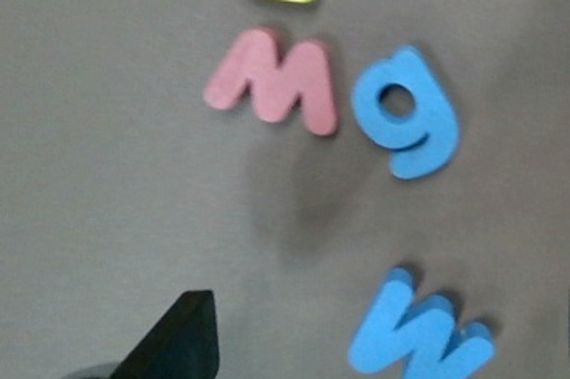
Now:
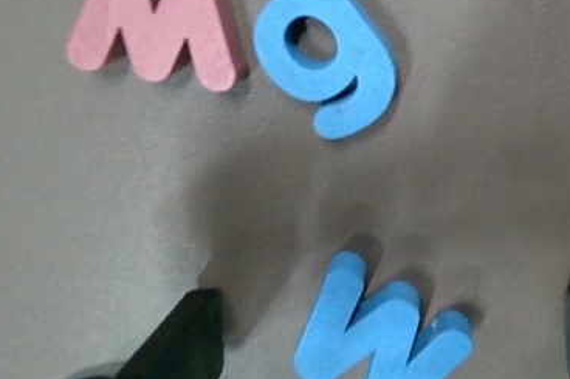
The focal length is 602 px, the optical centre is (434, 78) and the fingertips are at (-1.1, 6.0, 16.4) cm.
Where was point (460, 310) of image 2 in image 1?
[486, 321]
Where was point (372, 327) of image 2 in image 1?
[414, 330]
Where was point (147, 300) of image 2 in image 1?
[231, 300]
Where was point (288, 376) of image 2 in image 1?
[341, 366]
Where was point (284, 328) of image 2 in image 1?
[341, 327]
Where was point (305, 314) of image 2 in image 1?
[361, 317]
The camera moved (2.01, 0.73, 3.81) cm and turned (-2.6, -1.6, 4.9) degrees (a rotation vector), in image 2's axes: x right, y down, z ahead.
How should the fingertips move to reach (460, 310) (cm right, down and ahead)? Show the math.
In image 1: (486, 321)
Lens distortion: small
With the camera's turn undone = (486, 321) rotated by (2.6, 1.6, -4.9) degrees = (521, 285)
Disparity in x = 521 - 460 = 61 px
Pixels from centre = 521 - 434 = 87 px
Depth = (focal length * move right - pixels from centre * move ahead) / disparity = (602 * 2.01 - 87 * 3.81) / 61 = (1210.02 - 331.47) / 61 = 878.55 / 61 = 14.4 cm
Right of the camera = (x - centre x) * depth / focal length = (460 - 434) * 14.4 / 602 = 0.6 cm
Down from the camera = (y - centre y) * depth / focal length = (310 - 78) * 14.4 / 602 = 5.5 cm
Offset = (right, down, depth) - fingertips = (0.6, 5.5, 14.4) - (-1.1, 6.0, 16.4) = (1.7, -0.5, -2.0) cm
Between the fingers? yes
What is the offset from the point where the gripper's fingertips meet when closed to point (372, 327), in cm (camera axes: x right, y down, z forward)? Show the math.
In image 1: (414, 330)
Lens distortion: small
With the camera's turn undone = (414, 330) rotated by (2.6, 1.6, -4.9) degrees = (451, 299)
Disparity in x = 451 - 372 = 79 px
Pixels from centre = 451 - 434 = 17 px
Depth = (focal length * move right - pixels from centre * move ahead) / disparity = (602 * 2.01 - 17 * 3.81) / 79 = (1210.02 - 64.77) / 79 = 1145.25 / 79 = 14.5 cm
Right of the camera = (x - centre x) * depth / focal length = (372 - 434) * 14.5 / 602 = -1.5 cm
Down from the camera = (y - centre y) * depth / focal length = (327 - 78) * 14.5 / 602 = 6.0 cm
Offset = (right, down, depth) - fingertips = (-1.5, 6.0, 14.5) - (-1.1, 6.0, 16.4) = (-0.4, 0.0, -1.9) cm
Between the fingers? yes
